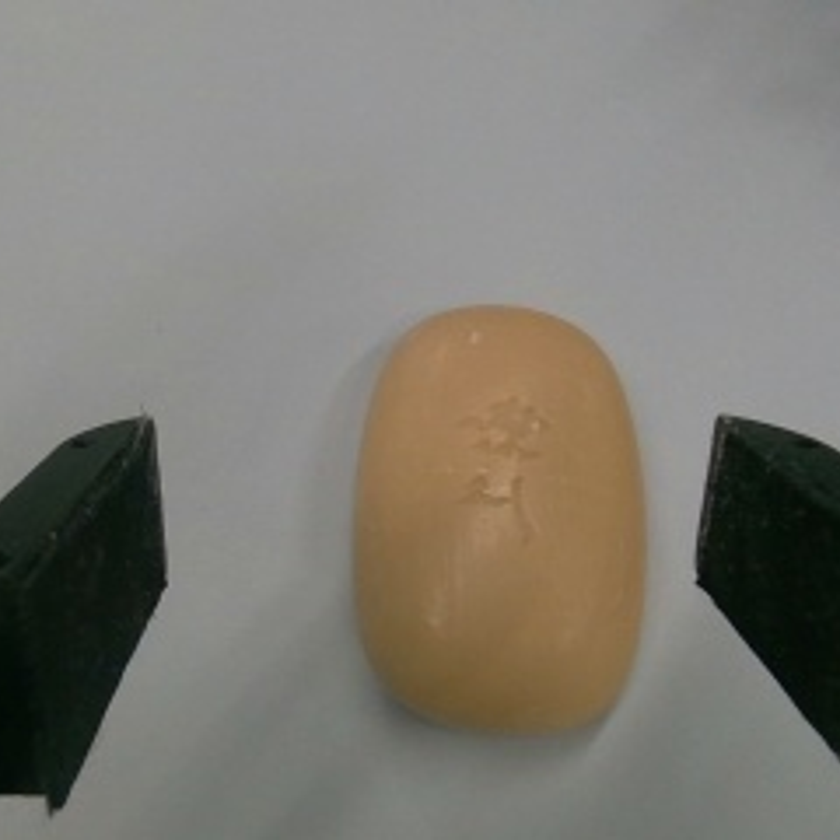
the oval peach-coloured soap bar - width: 0.056 meters
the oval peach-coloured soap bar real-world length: 0.087 meters
